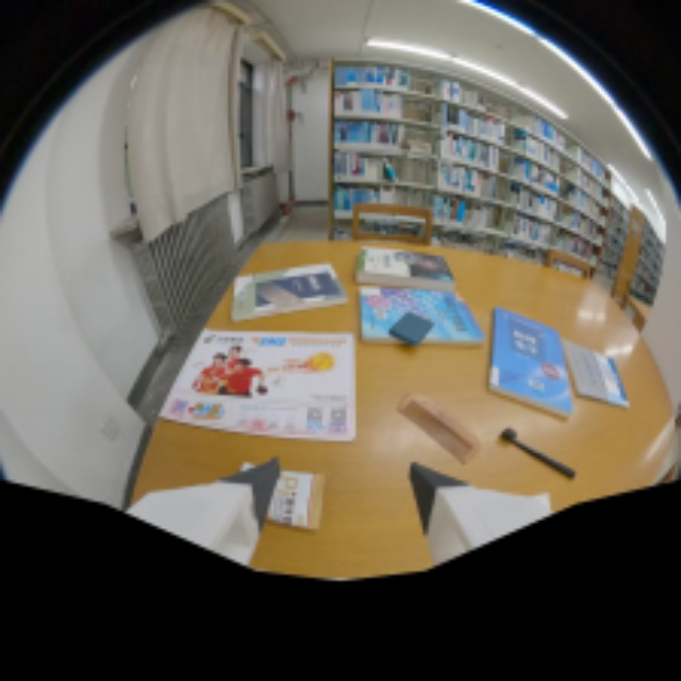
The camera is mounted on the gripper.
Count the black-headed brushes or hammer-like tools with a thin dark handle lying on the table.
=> Just one
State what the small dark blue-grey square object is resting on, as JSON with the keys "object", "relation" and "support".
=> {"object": "small dark blue-grey square object", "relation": "on", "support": "light blue patterned book"}
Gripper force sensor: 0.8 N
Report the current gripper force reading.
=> 0.8 N
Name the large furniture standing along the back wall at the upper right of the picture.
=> It is a row of bookshelves filled with books.
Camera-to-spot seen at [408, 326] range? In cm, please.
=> 50.8
